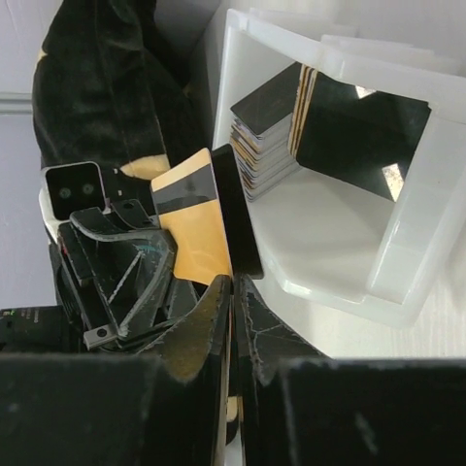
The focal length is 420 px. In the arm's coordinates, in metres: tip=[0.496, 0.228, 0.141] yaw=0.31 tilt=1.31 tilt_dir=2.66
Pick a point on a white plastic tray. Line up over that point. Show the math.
White plastic tray: pixel (355, 248)
Going straight down, the gripper lands at: (443, 261)
Offset right in the image: about -0.067 m
Offset up in the image: about -0.005 m, after correcting for the viewing angle (in raw pixels, the point is above the landing spot)
Image right, in the arm's axes = (cos(yaw), sin(yaw)) = (cos(0.31), sin(0.31)) = (0.952, 0.305)
Image up, in the arm's axes = (-sin(yaw), cos(yaw)) = (-0.305, 0.952)
Move = offset right * image right + offset up * image up = -0.067 * (0.952, 0.305) + (-0.005) * (-0.305, 0.952) = (-0.062, -0.025) m
Goal = tip + move = (0.496, 0.228) + (-0.062, -0.025) = (0.434, 0.203) m
Distance to move = sqrt((-0.062)^2 + (-0.025)^2) = 0.067 m
Lined up before the move (within 0.02 m)? 0.067 >= 0.02, so no
